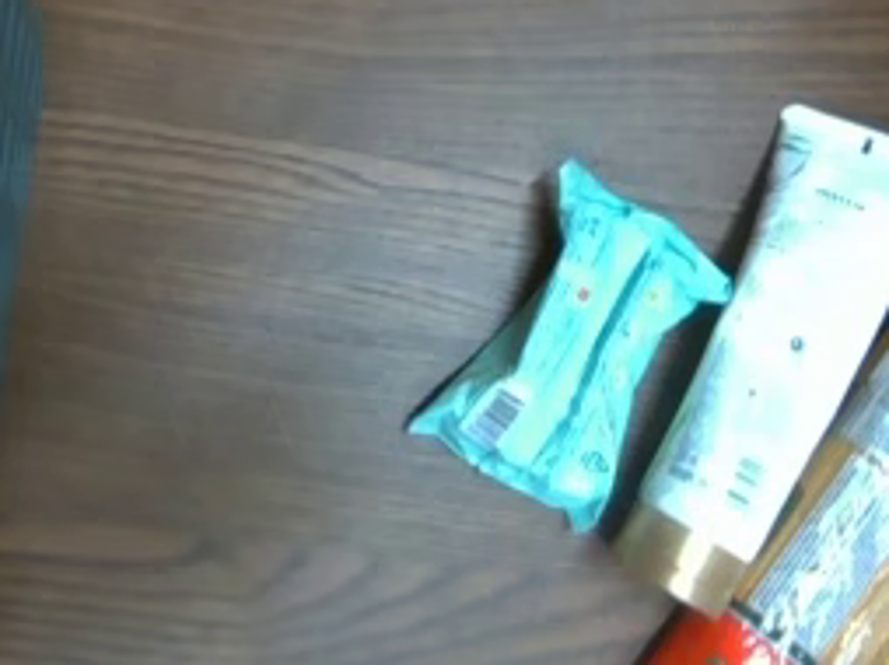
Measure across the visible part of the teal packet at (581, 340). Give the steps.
Real span ≈ 12.2 cm
Edge pixels: (499, 480), (656, 215)
Apparent span = √((656 - 499)² + (480 - 215)²) = 308 px
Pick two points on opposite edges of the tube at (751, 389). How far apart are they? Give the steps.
Real span ≈ 20.4 cm
Edge pixels: (655, 583), (878, 135)
Apparent span = √((878 - 655)² + (583 - 135)²) = 500 px
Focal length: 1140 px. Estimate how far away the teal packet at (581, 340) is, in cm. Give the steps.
Distance from the camera = focal length · real span / apparent span = 1140 · 12.2 / 308 = 45.2 cm
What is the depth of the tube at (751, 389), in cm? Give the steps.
Distance from the camera = focal length · real span / apparent span = 1140 · 20.4 / 500 = 46.5 cm
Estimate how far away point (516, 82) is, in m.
0.489
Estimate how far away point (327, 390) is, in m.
0.464
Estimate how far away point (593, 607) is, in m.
0.463
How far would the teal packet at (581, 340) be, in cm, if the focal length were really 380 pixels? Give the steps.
Distance from the camera = focal length · real span / apparent span = 380 · 12.2 / 308 = 15.1 cm
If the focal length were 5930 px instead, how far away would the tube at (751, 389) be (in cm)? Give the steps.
Distance from the camera = focal length · real span / apparent span = 5930 · 20.4 / 500 = 241.9 cm
